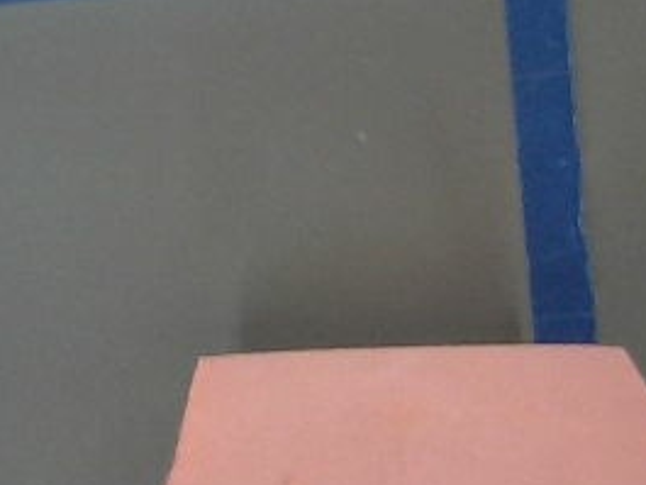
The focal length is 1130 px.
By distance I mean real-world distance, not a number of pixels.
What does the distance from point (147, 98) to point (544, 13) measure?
6.5 centimetres

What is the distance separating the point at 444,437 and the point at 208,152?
67mm

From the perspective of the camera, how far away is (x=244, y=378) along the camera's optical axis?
0.504 feet

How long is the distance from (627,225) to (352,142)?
45 mm

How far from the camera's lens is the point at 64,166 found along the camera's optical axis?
0.600ft

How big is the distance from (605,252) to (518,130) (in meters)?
0.02

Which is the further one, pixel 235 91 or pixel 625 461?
pixel 235 91

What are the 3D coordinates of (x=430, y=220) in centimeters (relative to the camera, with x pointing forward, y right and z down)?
(18.1, 1.7, -0.4)

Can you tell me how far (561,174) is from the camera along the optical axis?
17.8cm

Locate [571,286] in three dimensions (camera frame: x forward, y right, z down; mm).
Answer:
(180, 39, 7)

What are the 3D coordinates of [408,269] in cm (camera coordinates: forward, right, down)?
(18.2, 1.4, 0.4)

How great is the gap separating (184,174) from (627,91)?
72 millimetres

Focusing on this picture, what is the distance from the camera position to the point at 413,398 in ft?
0.48

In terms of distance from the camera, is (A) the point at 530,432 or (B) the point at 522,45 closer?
(A) the point at 530,432

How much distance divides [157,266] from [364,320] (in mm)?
34

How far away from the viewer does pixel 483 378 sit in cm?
15.2

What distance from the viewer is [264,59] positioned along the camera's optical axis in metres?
0.18

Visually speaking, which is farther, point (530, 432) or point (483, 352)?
point (483, 352)

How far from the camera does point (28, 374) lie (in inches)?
7.37

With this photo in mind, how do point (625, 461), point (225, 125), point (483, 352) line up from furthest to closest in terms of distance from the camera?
point (225, 125) → point (483, 352) → point (625, 461)

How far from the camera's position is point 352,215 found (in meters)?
0.18

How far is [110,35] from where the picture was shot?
180mm

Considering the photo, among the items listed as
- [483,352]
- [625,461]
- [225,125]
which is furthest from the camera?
[225,125]
